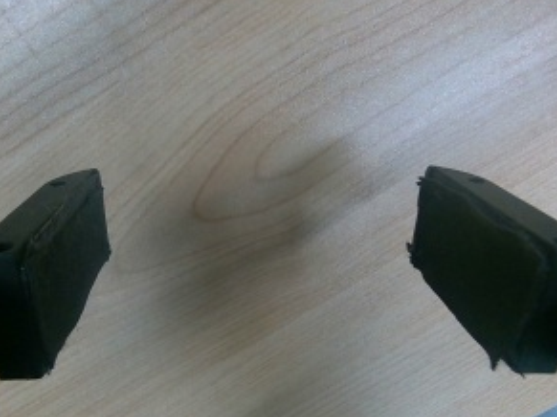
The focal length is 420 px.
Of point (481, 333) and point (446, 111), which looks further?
point (446, 111)

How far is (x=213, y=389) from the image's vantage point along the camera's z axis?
0.140m

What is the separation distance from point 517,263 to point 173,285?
0.092 meters

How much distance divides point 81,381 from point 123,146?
81 millimetres

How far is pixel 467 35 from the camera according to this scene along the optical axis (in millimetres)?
122

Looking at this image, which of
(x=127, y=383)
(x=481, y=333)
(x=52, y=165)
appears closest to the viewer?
(x=481, y=333)

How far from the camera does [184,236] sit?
0.125 metres

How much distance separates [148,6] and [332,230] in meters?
0.083

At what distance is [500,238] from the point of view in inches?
3.12

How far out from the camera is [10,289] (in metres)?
0.064

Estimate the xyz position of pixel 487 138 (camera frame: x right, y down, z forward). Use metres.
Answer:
(0.062, -0.021, 0.131)

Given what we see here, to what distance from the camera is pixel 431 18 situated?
0.120m

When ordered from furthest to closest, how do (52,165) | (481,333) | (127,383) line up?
(127,383) → (52,165) → (481,333)

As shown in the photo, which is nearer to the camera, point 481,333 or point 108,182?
point 481,333

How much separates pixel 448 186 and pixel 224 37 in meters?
0.069

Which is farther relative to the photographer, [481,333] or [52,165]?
[52,165]

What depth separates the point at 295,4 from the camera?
11.3cm

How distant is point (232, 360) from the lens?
0.138 metres

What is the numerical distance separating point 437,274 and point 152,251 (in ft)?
0.260

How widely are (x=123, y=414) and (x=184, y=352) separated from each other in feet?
0.104

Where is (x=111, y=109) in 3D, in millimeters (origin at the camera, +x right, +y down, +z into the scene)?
(-47, -28, 113)

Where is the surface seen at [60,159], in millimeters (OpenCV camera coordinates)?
(-63, -14, 114)

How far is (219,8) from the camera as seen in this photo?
0.363 feet
